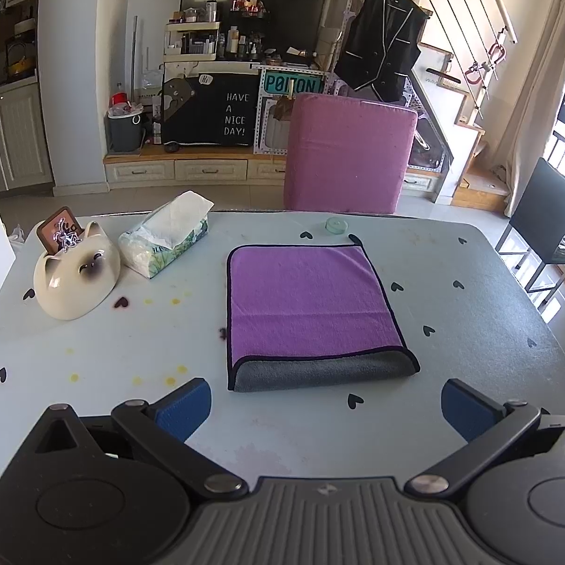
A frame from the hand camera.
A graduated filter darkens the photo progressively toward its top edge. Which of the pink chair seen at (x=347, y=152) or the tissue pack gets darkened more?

the pink chair

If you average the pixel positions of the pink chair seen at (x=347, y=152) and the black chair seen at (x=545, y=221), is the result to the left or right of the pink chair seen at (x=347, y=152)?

right

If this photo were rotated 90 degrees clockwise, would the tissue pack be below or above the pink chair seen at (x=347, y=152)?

above

